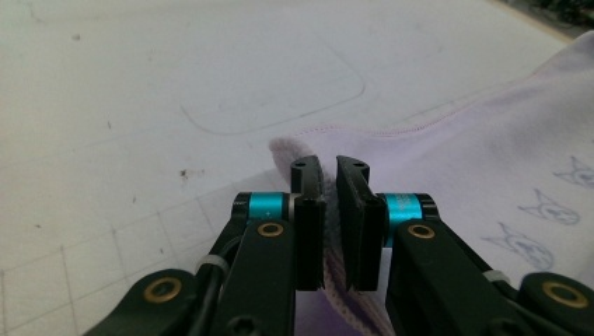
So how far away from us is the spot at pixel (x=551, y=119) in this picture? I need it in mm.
Somewhere near 201 millimeters.
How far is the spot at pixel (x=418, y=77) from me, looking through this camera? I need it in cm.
Depth: 27.0 centimeters.
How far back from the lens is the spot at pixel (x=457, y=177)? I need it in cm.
It's roughly 17.7 centimeters from the lens.
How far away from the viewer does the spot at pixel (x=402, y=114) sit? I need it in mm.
231 millimeters or so.
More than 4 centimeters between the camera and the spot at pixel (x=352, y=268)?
Yes.
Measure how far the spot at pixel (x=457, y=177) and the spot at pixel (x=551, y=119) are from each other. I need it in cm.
Approximately 8.8 centimeters.
